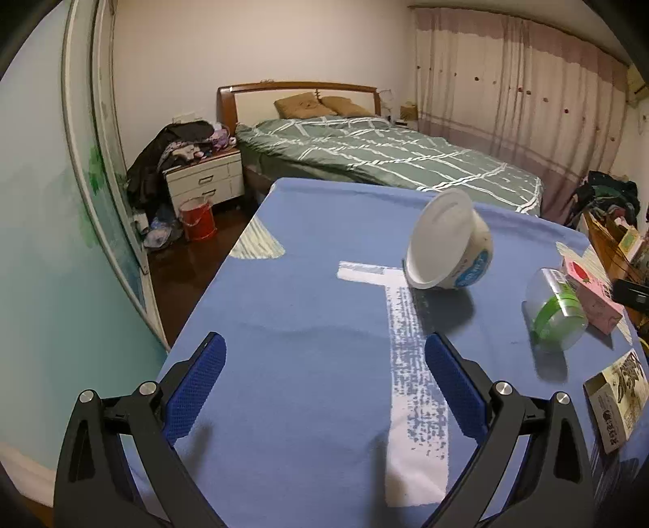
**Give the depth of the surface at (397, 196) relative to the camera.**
32 cm

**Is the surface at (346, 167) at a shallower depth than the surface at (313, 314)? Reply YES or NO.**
NO

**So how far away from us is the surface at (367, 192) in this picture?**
33 cm

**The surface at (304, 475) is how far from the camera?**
10 cm

